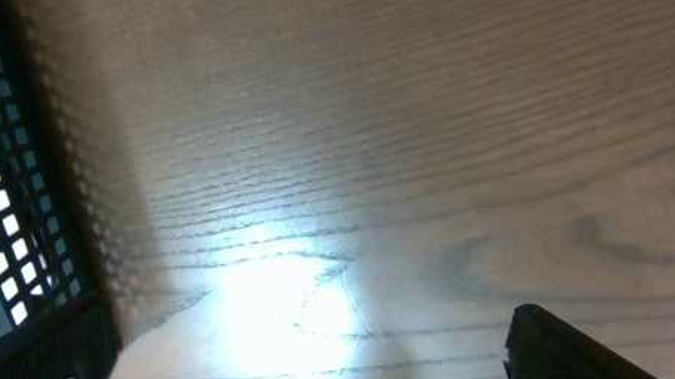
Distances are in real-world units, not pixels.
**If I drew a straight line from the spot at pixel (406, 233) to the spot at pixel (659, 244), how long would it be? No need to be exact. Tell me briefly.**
My estimate is 13cm.

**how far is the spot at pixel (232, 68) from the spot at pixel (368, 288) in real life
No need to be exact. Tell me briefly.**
Somewhere around 14cm.

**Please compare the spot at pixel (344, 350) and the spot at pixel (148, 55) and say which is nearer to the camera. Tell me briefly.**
The spot at pixel (148, 55), by the look of it.

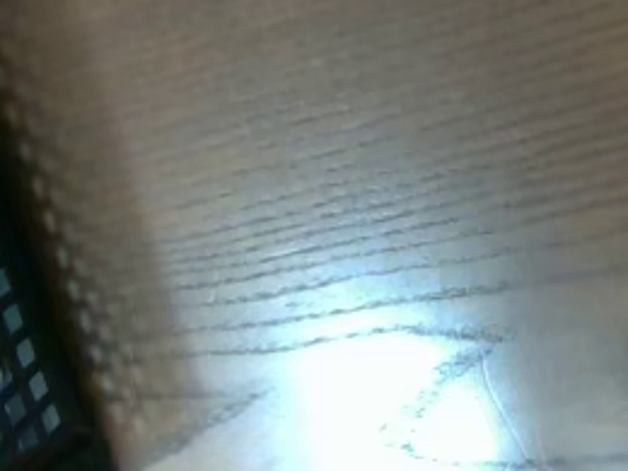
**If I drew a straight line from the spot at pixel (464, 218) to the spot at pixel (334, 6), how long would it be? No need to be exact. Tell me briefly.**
My estimate is 8cm.

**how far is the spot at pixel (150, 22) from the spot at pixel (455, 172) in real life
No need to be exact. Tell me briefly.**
Somewhere around 11cm.

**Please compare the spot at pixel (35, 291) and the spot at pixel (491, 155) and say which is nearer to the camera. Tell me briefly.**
The spot at pixel (491, 155), by the look of it.

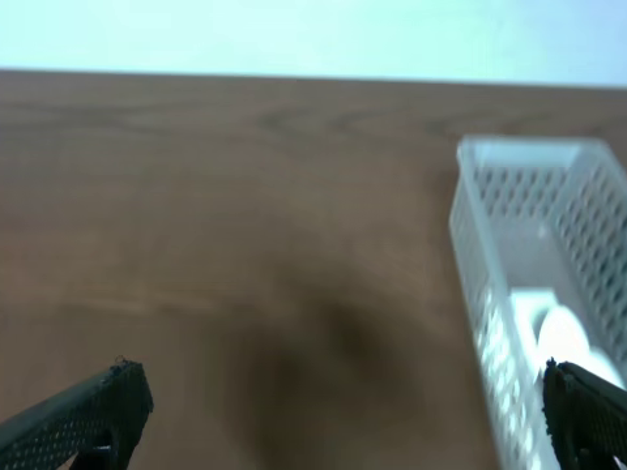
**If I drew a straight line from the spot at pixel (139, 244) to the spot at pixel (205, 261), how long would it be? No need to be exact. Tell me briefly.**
My estimate is 6cm.

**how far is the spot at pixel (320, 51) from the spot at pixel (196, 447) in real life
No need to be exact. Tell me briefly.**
Somewhere around 45cm.

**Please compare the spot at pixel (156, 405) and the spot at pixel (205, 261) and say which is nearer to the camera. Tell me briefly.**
The spot at pixel (156, 405), by the look of it.

